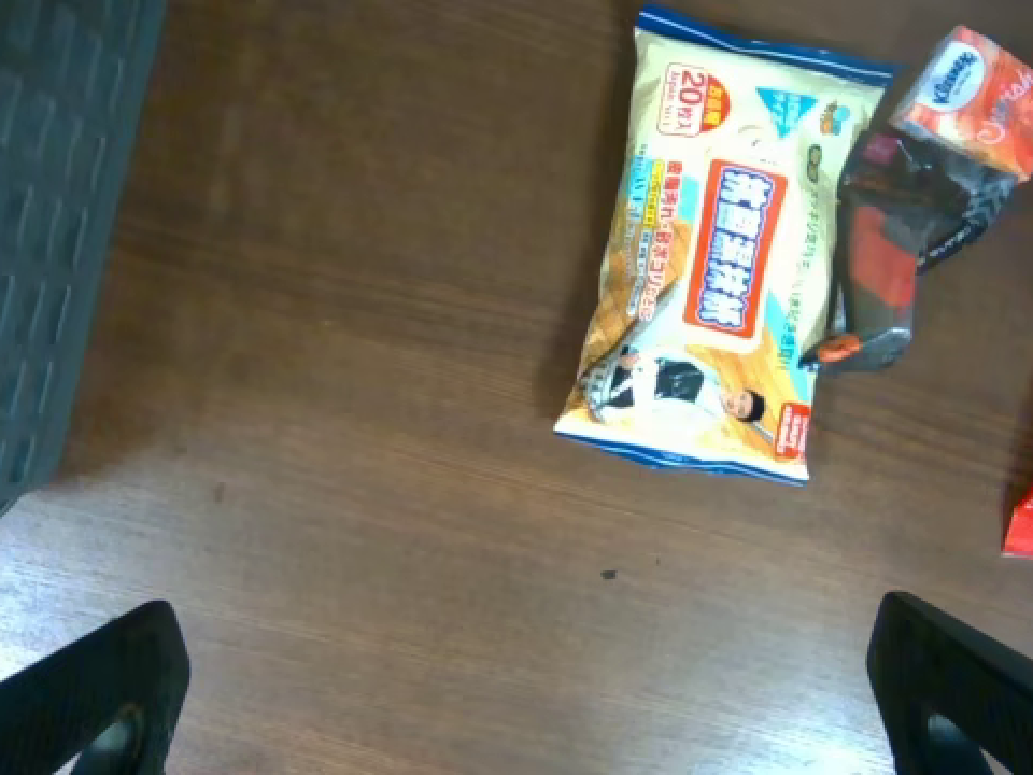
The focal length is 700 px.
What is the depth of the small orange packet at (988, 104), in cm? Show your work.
Real size: about 5.6 cm
Edges: (957, 151), (1017, 61)
Size in pixels = sqrt((1017 - 957)^2 + (151 - 61)^2) = 108 px
Distance from the camera = focal length * real size / size in pixels = 700 * 5.6 / 108 = 36.3 cm
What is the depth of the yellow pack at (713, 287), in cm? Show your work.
Real size: about 22.2 cm
Edges: (675, 466), (765, 45)
Size in pixels = sqrt((765 - 675)^2 + (466 - 45)^2) = 431 px
Distance from the camera = focal length * real size / size in pixels = 700 * 22.2 / 431 = 36.1 cm
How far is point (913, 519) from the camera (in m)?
0.388
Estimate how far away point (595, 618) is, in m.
0.384
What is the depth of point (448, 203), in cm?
38.0
